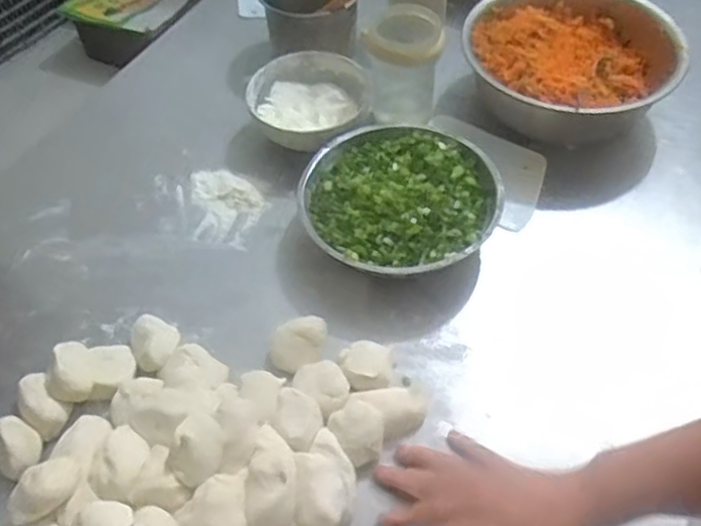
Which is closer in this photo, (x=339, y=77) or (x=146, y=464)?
(x=146, y=464)

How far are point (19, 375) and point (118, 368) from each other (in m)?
0.104

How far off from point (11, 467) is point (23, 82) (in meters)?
1.976

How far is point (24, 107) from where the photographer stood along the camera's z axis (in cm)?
225.2

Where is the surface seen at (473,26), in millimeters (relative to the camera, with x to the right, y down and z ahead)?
(148, -284, 825)

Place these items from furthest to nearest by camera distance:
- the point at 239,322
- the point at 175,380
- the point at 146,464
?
the point at 239,322 > the point at 175,380 > the point at 146,464

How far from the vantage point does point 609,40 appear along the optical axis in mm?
854

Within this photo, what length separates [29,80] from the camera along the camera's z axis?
7.334 feet

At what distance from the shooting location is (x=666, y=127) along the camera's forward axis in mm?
817

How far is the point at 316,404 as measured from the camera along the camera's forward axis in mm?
586

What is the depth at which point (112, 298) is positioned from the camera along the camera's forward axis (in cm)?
69.8

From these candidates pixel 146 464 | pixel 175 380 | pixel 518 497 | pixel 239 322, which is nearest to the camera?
pixel 518 497

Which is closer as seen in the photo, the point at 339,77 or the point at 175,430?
the point at 175,430

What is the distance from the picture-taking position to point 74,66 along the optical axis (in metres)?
2.292

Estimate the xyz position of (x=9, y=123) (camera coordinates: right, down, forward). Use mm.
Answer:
(-1112, -455, 2238)

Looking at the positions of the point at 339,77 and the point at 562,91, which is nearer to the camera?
the point at 562,91

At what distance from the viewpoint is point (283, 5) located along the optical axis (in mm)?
890

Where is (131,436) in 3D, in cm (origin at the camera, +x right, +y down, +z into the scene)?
(-18.2, 14.4, 57.0)

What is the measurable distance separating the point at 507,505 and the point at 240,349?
11.64 inches

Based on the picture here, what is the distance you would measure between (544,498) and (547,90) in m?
0.440

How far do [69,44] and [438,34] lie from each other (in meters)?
1.881

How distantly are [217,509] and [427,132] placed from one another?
1.466 feet

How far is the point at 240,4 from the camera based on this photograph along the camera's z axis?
992mm
